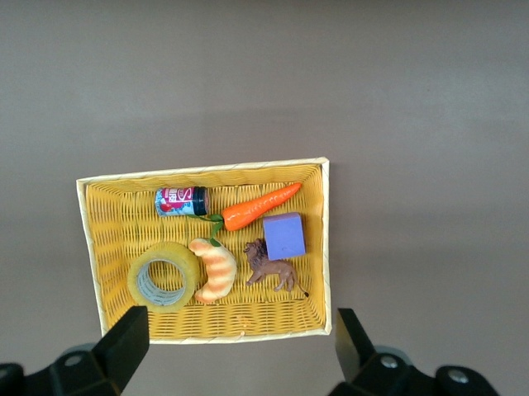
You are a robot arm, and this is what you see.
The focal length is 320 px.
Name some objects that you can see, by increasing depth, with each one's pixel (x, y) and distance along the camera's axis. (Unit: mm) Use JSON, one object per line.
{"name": "purple cube", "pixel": [283, 236], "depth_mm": 506}
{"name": "small plastic bottle", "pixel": [169, 201], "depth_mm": 510}
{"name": "orange toy carrot", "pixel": [237, 216], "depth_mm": 527}
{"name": "toy croissant", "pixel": [221, 264], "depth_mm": 539}
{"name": "brown lion figurine", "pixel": [256, 252], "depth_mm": 539}
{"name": "yellow tape roll", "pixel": [140, 285], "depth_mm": 542}
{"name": "yellow wicker basket", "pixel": [121, 220], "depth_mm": 563}

